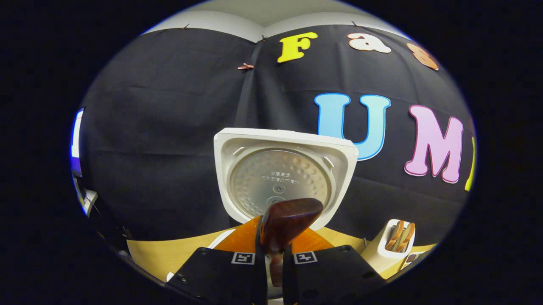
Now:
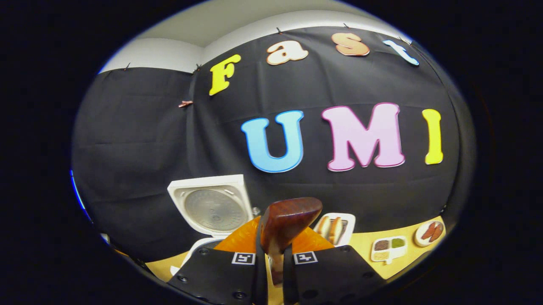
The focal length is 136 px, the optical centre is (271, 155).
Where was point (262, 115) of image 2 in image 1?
[343, 91]
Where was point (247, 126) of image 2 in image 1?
[323, 99]
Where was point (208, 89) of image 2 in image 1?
[276, 56]
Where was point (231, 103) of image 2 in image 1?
[304, 73]
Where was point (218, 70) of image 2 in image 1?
[290, 42]
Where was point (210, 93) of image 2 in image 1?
[279, 60]
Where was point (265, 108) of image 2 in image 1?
[348, 86]
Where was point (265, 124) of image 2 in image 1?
[346, 102]
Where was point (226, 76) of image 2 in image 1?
[301, 48]
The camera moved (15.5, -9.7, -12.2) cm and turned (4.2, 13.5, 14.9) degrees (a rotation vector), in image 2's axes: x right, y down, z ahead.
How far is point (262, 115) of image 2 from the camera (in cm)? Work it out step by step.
Same point in image 1: (343, 91)
Lens distortion: too large to triangulate
Depth ≈ 65.8 cm
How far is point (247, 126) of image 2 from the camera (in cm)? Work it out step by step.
Same point in image 1: (323, 99)
Lens distortion: too large to triangulate
Depth ≈ 70.3 cm
